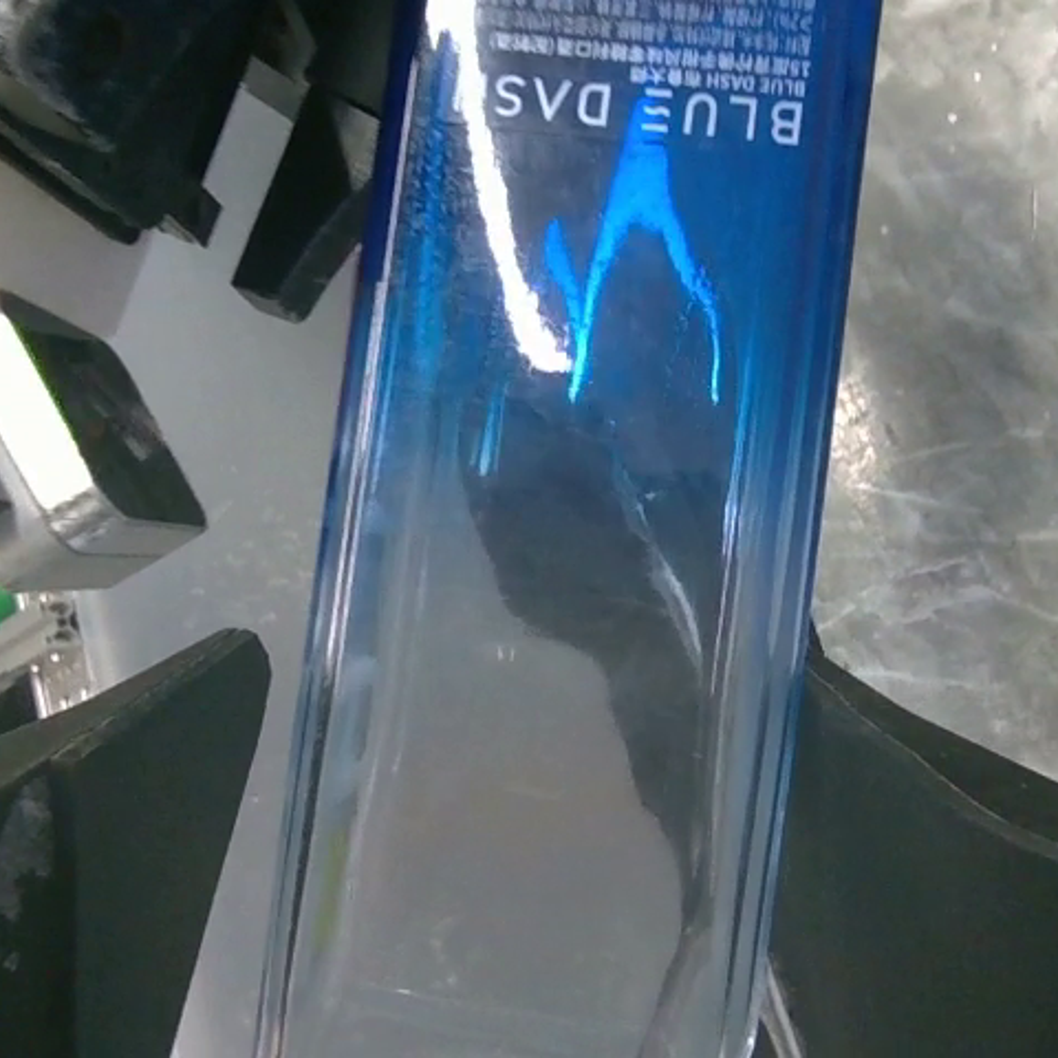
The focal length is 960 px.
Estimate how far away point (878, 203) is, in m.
0.365
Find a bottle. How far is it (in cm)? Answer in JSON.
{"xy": [558, 638], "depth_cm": 11.1}
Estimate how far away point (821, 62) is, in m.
0.112
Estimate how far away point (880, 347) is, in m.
0.365
